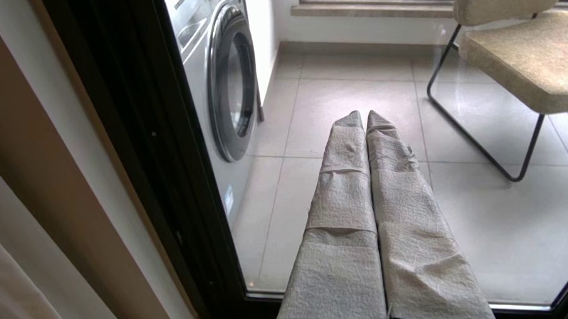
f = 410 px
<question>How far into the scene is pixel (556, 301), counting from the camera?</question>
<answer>Roughly 97.9 centimetres from the viewpoint.</answer>
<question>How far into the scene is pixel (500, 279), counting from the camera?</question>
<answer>Roughly 121.4 centimetres from the viewpoint.</answer>
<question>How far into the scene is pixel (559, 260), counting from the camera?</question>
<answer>Roughly 123.0 centimetres from the viewpoint.</answer>
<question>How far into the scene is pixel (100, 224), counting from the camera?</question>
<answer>Roughly 72.7 centimetres from the viewpoint.</answer>
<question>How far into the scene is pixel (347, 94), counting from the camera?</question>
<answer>Roughly 191.1 centimetres from the viewpoint.</answer>
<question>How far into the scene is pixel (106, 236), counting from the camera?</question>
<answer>Roughly 75.2 centimetres from the viewpoint.</answer>
